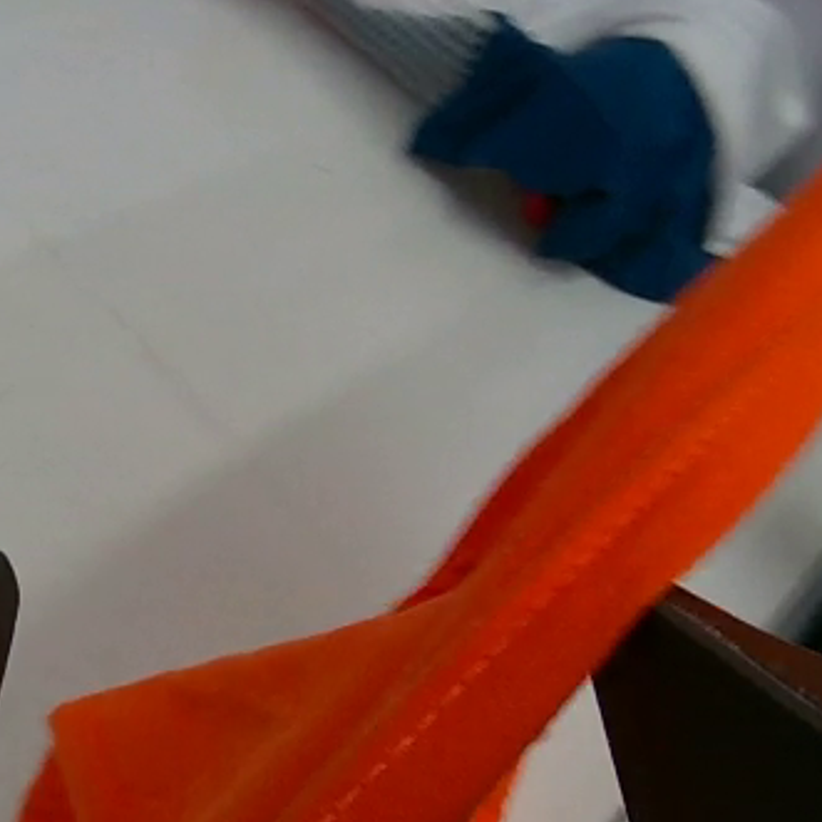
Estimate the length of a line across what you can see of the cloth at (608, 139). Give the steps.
Physical size ≈ 12.8 cm
Edge pixels: (551, 211), (674, 58)
Size in pixels = sqrt((674 - 551)^2 + (211 - 58)^2) = 196 px
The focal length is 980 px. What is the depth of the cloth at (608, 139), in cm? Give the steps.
Distance = focal length * physical size / size in pixels = 980 * 12.8 / 196 = 64.0 cm
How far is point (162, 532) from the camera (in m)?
0.485
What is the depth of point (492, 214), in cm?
70.6
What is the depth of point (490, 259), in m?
0.677
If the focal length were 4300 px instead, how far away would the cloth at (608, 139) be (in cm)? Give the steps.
Distance = focal length * physical size / size in pixels = 4300 * 12.8 / 196 = 280.8 cm
